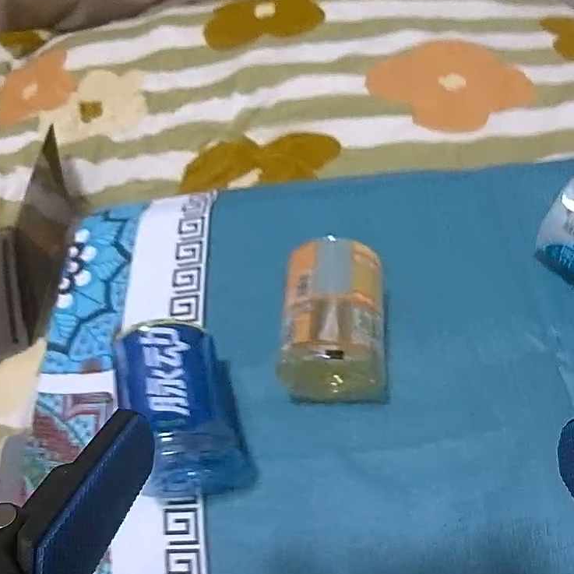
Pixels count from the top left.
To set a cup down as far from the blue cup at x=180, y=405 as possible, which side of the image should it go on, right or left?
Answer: Right
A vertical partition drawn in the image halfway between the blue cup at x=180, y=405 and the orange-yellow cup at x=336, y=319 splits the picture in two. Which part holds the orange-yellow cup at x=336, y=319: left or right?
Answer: Right
